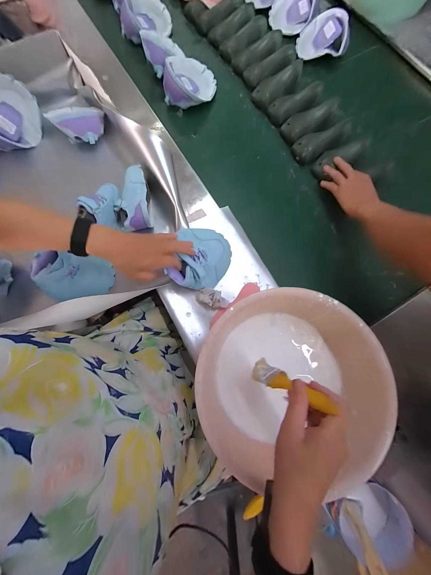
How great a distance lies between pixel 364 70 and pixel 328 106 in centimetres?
26.7

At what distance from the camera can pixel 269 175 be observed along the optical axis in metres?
0.59

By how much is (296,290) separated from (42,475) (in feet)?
1.21

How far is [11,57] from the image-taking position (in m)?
0.52

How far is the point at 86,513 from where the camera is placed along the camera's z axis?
158mm

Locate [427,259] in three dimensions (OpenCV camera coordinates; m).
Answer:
(0.533, -0.071, 0.532)

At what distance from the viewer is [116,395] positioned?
0.23 metres

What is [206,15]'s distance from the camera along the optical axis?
71.8 centimetres

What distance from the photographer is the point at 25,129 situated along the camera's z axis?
57.6cm

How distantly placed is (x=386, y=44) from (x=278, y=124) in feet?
1.62

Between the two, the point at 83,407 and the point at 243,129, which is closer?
the point at 83,407

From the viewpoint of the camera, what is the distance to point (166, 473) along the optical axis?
9.94 inches

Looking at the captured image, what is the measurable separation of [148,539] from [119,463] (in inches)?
3.04

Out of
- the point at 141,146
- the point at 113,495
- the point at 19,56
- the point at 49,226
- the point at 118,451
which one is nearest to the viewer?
the point at 113,495

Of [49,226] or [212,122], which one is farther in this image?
[212,122]

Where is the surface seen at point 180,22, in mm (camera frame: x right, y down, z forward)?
(-127, -956, 766)

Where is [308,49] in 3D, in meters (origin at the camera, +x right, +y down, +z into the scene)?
(0.312, -0.798, 0.710)

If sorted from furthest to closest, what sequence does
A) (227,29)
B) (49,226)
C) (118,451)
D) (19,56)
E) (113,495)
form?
(227,29)
(19,56)
(49,226)
(118,451)
(113,495)

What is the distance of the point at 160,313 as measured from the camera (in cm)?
53.9

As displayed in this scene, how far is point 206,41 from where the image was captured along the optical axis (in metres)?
0.73

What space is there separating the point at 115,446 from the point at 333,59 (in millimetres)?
1104

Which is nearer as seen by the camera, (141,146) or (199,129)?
(141,146)

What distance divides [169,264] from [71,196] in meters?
0.49
